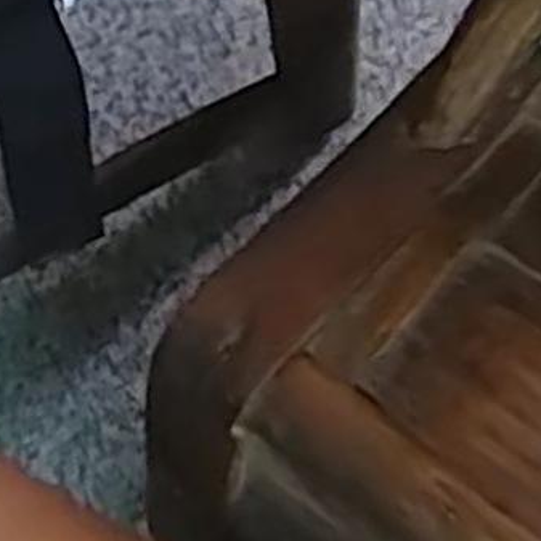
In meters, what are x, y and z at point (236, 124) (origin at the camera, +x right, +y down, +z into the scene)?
(-0.018, -0.080, 0.685)

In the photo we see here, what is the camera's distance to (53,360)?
0.727 meters

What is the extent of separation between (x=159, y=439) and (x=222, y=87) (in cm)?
35.2

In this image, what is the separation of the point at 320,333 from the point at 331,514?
7.6cm

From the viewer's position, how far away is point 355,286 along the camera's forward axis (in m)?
0.470

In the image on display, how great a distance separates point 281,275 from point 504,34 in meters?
0.125

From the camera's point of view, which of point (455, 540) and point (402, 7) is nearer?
point (455, 540)

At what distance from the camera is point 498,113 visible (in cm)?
52.0

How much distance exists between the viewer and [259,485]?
1.625 ft

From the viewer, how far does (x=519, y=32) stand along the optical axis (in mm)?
467

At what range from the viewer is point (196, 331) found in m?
0.435

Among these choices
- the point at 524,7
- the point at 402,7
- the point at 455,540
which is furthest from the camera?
the point at 402,7

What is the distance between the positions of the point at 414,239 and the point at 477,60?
73mm

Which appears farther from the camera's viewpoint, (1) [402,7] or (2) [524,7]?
(1) [402,7]

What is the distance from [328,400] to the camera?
0.433 meters

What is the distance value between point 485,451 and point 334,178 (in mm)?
124

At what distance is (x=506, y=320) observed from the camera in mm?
489

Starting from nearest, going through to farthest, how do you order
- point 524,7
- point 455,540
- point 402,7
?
point 455,540 → point 524,7 → point 402,7

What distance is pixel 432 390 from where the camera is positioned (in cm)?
46.2

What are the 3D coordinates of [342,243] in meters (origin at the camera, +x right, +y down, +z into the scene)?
(0.028, -0.010, 0.476)

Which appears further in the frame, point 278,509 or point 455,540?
point 278,509

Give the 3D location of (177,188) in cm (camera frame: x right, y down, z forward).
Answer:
(-5.7, -5.0, 75.9)
